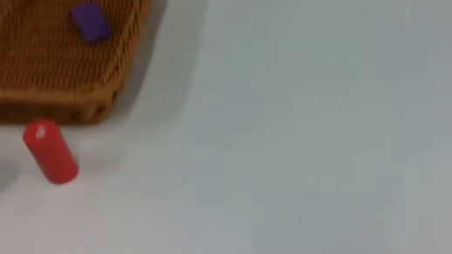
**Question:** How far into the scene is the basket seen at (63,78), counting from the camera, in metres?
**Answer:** 0.560

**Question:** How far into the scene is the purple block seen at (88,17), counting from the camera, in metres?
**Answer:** 0.589

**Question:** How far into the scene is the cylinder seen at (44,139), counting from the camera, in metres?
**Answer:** 0.427

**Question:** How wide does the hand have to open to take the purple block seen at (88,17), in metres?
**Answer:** 0.029

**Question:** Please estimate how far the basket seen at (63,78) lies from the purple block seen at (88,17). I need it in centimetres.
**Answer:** 7.9

